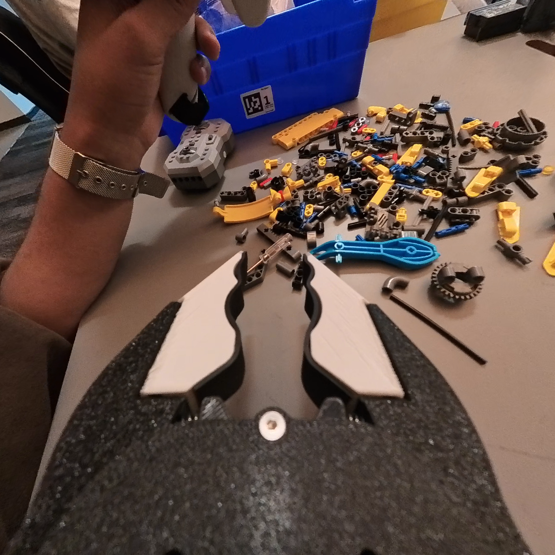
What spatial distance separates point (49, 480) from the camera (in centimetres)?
4.7

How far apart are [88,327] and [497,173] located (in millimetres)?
383

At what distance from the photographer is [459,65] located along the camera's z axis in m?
0.315

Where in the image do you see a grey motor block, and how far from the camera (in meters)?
(199, 153), 0.259 meters

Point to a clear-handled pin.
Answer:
[275,249]

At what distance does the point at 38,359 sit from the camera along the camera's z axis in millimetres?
182

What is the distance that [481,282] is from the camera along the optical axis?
0.497ft

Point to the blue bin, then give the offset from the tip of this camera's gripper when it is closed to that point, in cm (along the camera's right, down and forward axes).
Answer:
(294, 60), offset (2.0, -23.8, 11.8)

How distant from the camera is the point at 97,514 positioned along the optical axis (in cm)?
4.0

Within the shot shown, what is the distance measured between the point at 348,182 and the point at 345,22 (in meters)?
0.176

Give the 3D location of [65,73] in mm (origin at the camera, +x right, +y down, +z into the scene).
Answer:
(-627, -604, 688)

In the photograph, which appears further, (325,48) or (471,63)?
(471,63)

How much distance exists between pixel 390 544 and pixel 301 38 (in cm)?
37.3

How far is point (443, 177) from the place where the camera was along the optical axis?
0.700ft

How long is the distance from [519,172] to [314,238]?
0.621 feet

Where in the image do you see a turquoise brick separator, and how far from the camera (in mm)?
(378, 251), 185 mm

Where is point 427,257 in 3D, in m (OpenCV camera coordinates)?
(0.114, -0.015, 0.177)

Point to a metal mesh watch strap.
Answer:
(105, 177)

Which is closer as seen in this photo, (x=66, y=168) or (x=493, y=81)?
(x=66, y=168)

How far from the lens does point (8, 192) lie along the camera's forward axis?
6.531ft

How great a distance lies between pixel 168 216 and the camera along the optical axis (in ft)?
0.884
